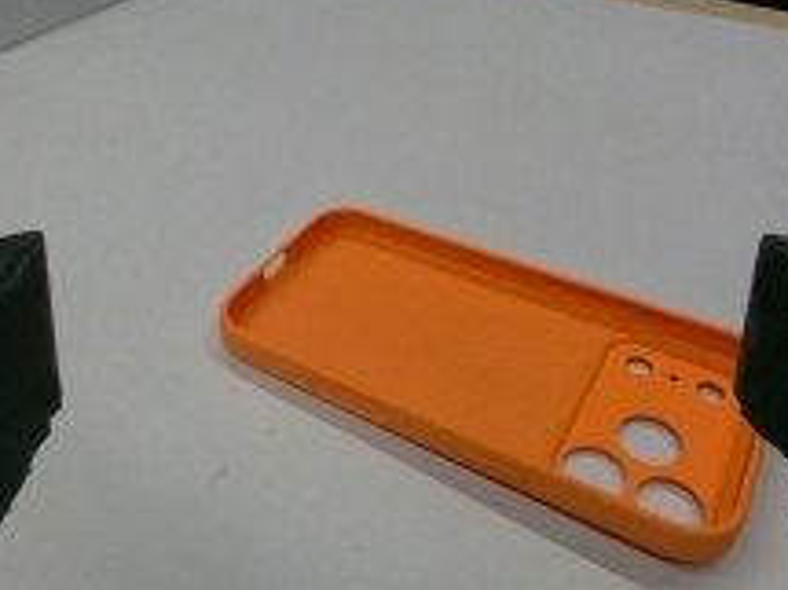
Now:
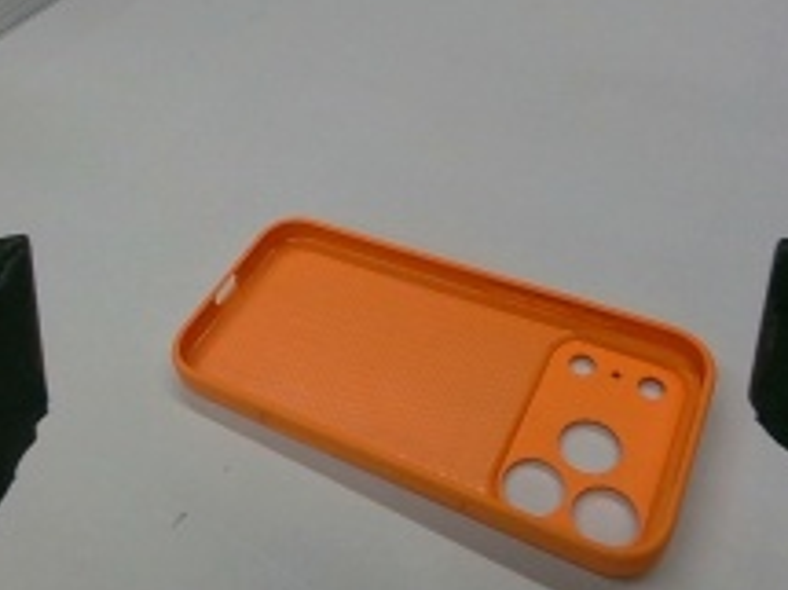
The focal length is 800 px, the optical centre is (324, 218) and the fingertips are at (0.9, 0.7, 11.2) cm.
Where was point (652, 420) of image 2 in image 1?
[713, 422]
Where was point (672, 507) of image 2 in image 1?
[741, 503]
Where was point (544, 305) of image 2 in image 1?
[599, 307]
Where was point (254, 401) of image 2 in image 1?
[302, 370]
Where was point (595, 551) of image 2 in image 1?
[664, 534]
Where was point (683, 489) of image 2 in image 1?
[751, 488]
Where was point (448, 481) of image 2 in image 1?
[506, 460]
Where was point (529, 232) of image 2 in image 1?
[580, 245]
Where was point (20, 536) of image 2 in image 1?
[50, 479]
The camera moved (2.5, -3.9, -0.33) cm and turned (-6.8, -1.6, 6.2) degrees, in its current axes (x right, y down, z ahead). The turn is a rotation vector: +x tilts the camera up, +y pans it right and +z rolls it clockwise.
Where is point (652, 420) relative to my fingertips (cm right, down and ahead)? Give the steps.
In image 1: (713, 422)
Lens distortion: small
Without the rotation = (713, 422) rotated by (6.8, 1.6, -6.2) degrees = (748, 282)
Parallax in y = 282 - 420 = -138 px
Pixels from centre = 282 - 218 = 64 px
Depth = (focal length * move down - pixels from centre * move ahead) / parallax = (800 * (-3.9) - 64 * (-0.33)) / (-138) = (-3120 - (-21.12)) / (-138) = -3098.88 / (-138) = 22.5 cm
Right of the camera = (x - centre x) * depth / focal length = (652 - 324) * 22.5 / 800 = 9.2 cm
Down from the camera = (y - centre y) * depth / focal length = (420 - 218) * 22.5 / 800 = 5.7 cm
Offset = (right, down, depth) - fingertips = (9.2, 5.7, 22.5) - (0.9, 0.7, 11.2) = (8.3, 5.0, 11.3) cm
Between the fingers? no
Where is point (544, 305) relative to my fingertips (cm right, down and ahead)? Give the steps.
In image 1: (599, 307)
Lens distortion: small
Without the rotation = (599, 307) rotated by (6.8, 1.6, -6.2) degrees = (626, 181)
Parallax in y = 181 - 305 = -124 px
Pixels from centre = 181 - 218 = -37 px
Depth = (focal length * move down - pixels from centre * move ahead) / parallax = (800 * (-3.9) - (-37) * (-0.33)) / (-124) = (-3120 - 12.21) / (-124) = -3132.21 / (-124) = 25.3 cm
Right of the camera = (x - centre x) * depth / focal length = (544 - 324) * 25.3 / 800 = 7.0 cm
Down from the camera = (y - centre y) * depth / focal length = (305 - 218) * 25.3 / 800 = 2.8 cm
Offset = (right, down, depth) - fingertips = (7.0, 2.8, 25.3) - (0.9, 0.7, 11.2) = (6.1, 2.1, 14.1) cm
Between the fingers? no
